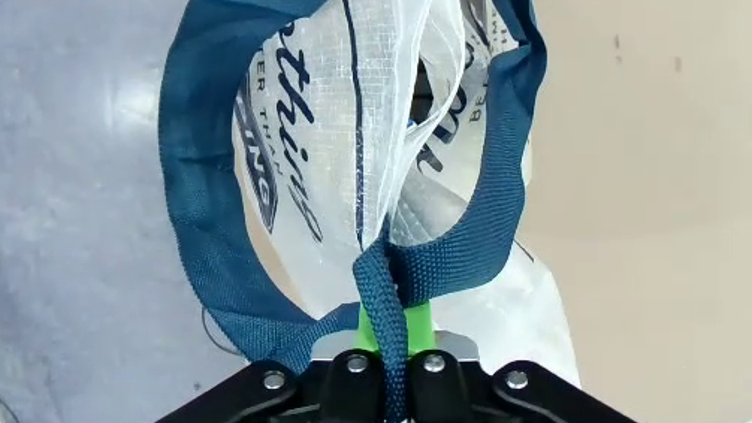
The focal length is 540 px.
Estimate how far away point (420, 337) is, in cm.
12.2
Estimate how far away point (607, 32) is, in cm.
40.0
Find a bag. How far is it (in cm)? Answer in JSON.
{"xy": [310, 27], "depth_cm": 13.7}
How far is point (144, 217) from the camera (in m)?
1.274
